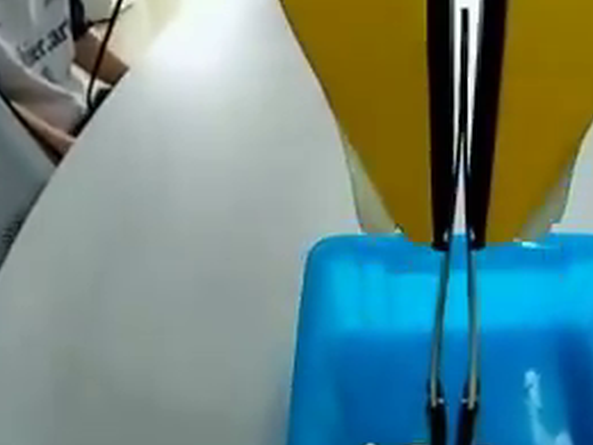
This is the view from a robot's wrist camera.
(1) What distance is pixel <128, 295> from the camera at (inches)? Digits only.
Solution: 9.3
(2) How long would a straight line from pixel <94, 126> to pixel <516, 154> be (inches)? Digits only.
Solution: 14.9
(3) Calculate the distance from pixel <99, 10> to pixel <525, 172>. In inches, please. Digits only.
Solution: 139.1
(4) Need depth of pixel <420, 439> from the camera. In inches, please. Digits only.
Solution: 6.3
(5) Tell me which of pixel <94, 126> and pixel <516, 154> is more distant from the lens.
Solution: pixel <94, 126>
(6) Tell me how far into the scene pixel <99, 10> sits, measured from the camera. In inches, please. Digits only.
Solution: 115.5
